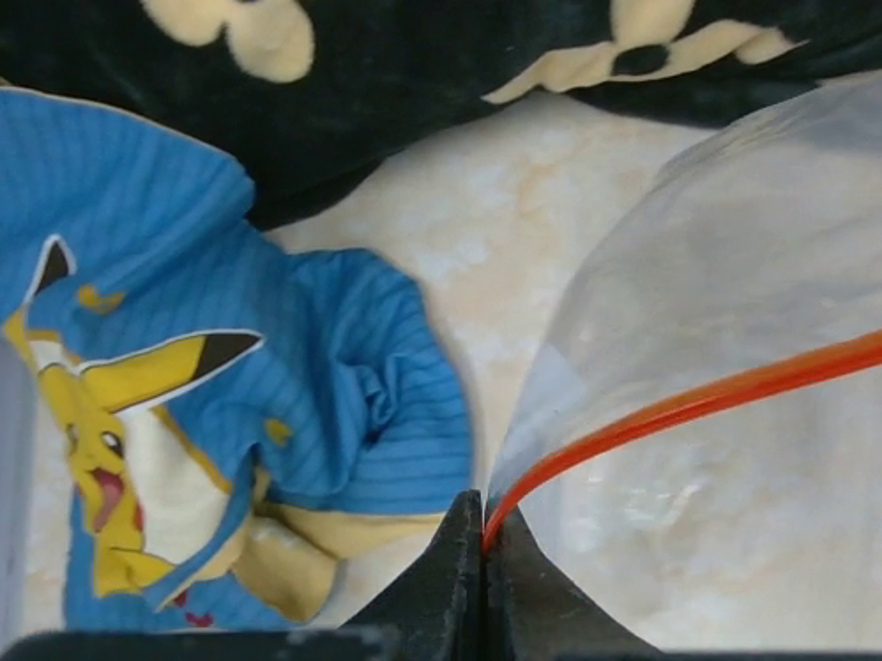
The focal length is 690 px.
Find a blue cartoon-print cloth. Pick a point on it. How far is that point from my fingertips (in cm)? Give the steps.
Where the fingertips would meet: pixel (489, 514), depth ≈ 14.9 cm
Blue cartoon-print cloth: pixel (198, 357), depth ≈ 34.5 cm
Ahead = object depth - fingertip depth = 34.5 - 14.9 = 19.6 cm
Right of the fingertips ≈ -14.4 cm
Down from the fingertips ≈ -5.3 cm
Total distance = √(ahead² + right² + down²) = √(19.6² + (-14.4)² + (-5.3)²) = 24.9 cm
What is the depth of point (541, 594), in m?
0.092
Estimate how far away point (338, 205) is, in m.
0.450
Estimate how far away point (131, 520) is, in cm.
35.5
